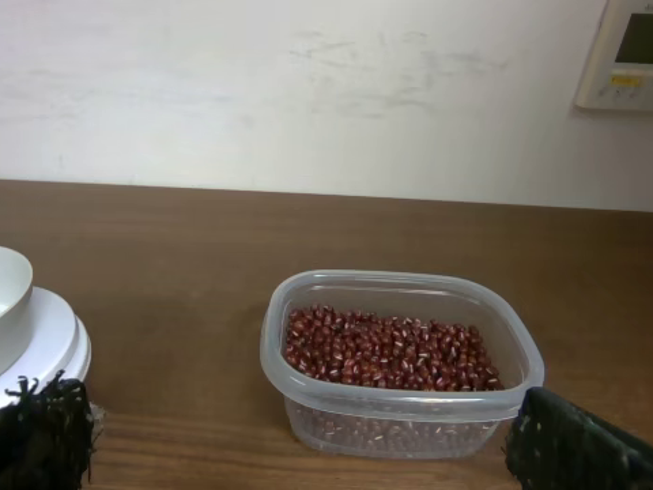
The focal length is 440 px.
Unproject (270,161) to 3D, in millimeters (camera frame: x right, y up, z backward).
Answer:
(-78, 116, -607)

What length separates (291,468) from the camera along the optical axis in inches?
10.41

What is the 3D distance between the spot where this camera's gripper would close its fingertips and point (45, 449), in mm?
49

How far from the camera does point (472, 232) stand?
564mm

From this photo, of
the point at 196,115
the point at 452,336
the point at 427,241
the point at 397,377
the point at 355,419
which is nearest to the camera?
the point at 355,419

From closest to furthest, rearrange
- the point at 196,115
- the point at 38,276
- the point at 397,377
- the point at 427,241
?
the point at 397,377, the point at 38,276, the point at 427,241, the point at 196,115

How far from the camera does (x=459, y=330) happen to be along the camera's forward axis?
31.3cm

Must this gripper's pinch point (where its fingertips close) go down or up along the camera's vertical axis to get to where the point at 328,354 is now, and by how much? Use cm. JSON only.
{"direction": "down", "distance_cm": 3.4}

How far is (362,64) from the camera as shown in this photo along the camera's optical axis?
1.804 ft

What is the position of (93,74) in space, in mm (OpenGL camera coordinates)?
(-296, 217, -543)

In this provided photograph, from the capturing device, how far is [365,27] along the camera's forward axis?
0.530 m

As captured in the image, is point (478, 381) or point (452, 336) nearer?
point (478, 381)

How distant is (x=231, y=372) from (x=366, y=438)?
12.0 cm

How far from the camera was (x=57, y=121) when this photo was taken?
1.870 ft

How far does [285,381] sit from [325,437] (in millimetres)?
53

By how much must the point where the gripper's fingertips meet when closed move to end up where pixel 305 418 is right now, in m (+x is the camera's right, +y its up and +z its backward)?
(-0.008, -0.065, -0.158)

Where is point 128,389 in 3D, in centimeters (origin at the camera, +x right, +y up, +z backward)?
(-14.0, -10.2, -30.5)

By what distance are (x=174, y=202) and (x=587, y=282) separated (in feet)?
1.631

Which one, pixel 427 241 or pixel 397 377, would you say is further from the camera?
pixel 427 241

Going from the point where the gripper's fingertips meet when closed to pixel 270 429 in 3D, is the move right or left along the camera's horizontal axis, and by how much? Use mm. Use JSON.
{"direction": "left", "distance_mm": 33}

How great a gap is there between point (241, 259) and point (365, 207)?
0.211 metres

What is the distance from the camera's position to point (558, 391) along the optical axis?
0.337 m

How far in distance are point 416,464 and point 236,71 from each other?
47.9 centimetres

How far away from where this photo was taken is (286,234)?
1.715 ft

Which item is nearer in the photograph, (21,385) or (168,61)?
(21,385)

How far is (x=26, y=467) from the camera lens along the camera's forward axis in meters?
0.071

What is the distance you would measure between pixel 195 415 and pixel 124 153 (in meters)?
0.432
